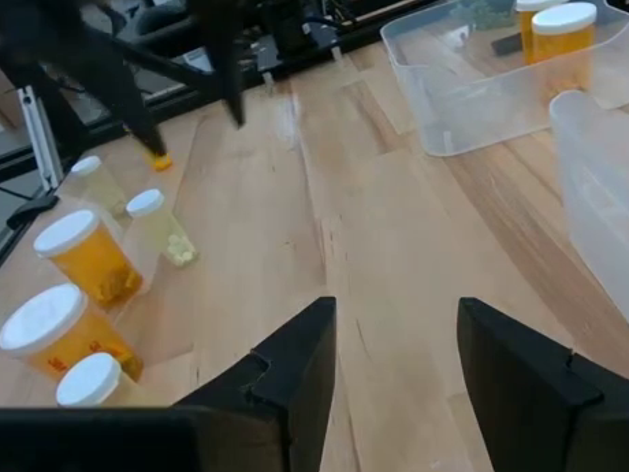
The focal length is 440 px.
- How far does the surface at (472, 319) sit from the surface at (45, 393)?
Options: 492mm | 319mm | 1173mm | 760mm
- 319mm
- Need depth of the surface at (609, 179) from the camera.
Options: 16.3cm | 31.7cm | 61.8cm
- 16.3cm
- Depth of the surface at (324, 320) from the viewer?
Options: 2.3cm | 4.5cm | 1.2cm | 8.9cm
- 8.9cm
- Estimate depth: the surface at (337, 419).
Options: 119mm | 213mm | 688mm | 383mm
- 213mm
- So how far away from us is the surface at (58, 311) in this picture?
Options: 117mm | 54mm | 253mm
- 253mm
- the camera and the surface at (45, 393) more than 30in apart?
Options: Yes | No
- No
